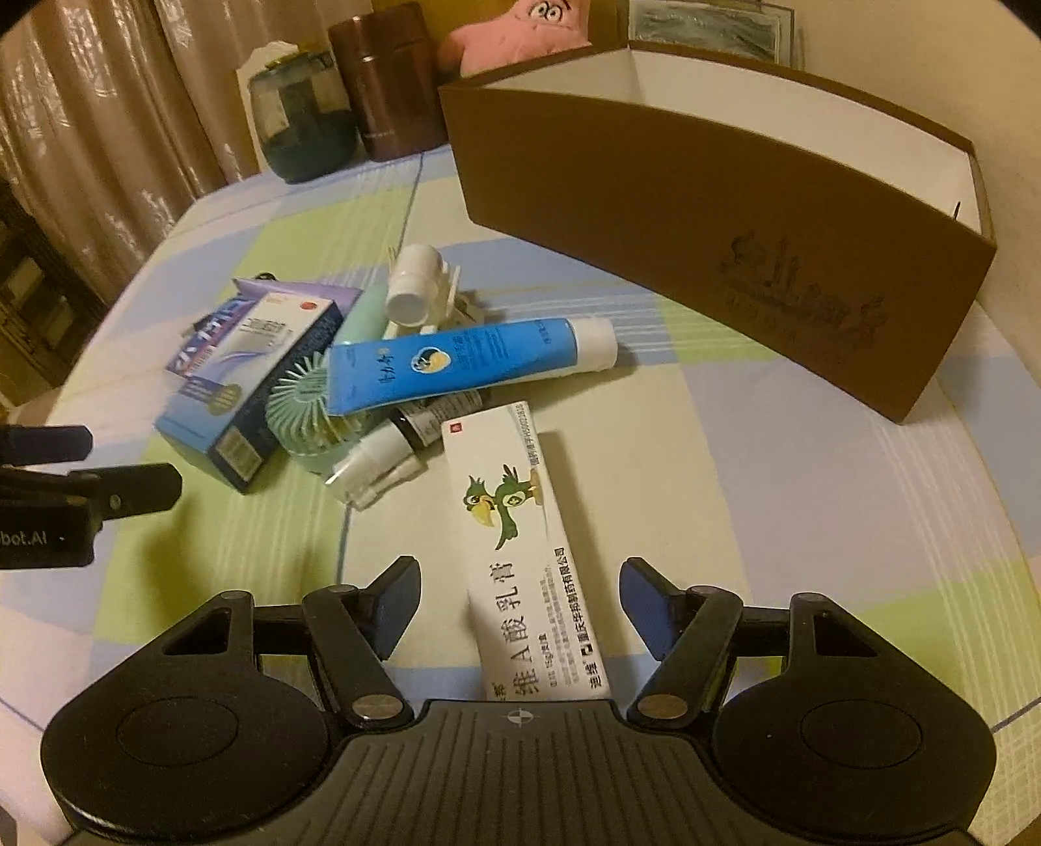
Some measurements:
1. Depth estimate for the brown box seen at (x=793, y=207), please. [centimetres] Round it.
17 centimetres
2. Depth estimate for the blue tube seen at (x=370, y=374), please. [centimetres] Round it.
22 centimetres
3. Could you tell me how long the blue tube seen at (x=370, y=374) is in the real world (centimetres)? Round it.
14 centimetres
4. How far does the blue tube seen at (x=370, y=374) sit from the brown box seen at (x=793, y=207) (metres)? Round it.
0.21 metres
